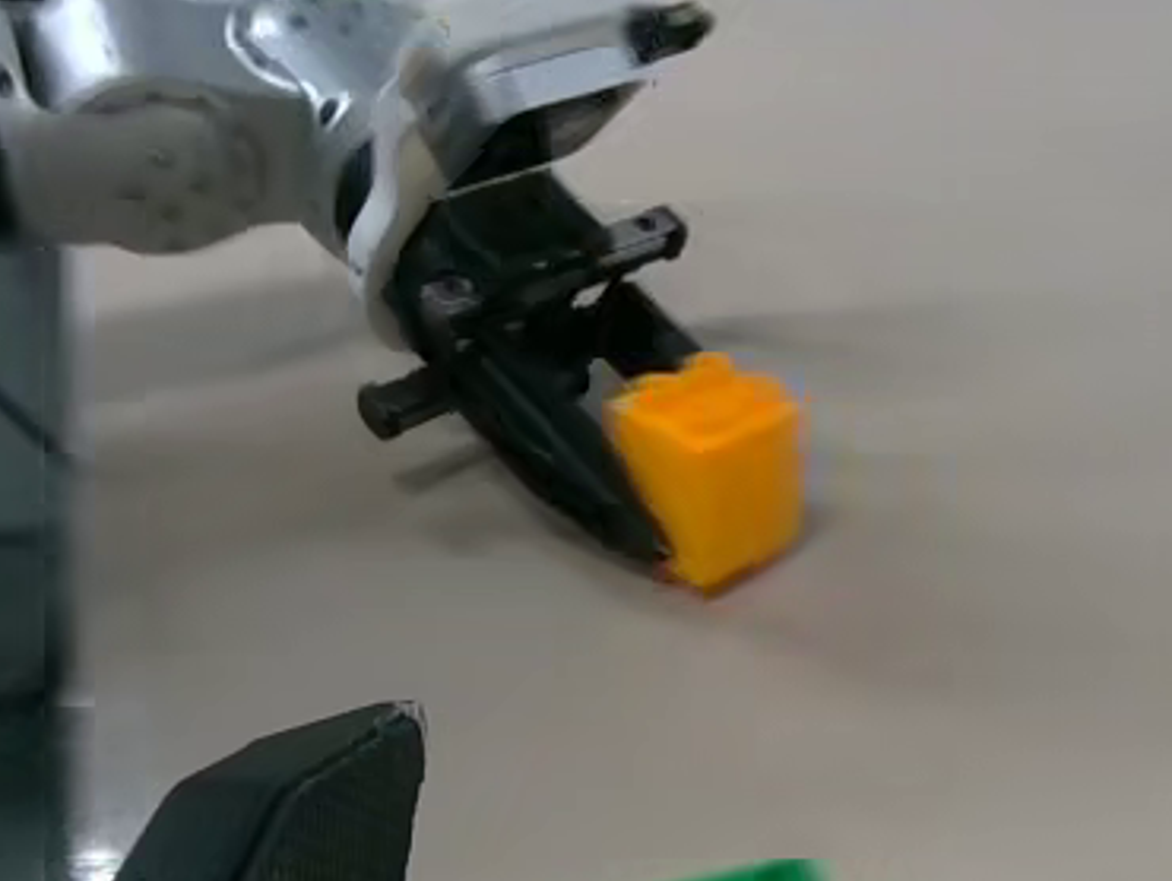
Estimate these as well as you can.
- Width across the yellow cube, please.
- approx. 3.8 cm
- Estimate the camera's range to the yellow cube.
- approx. 27.4 cm
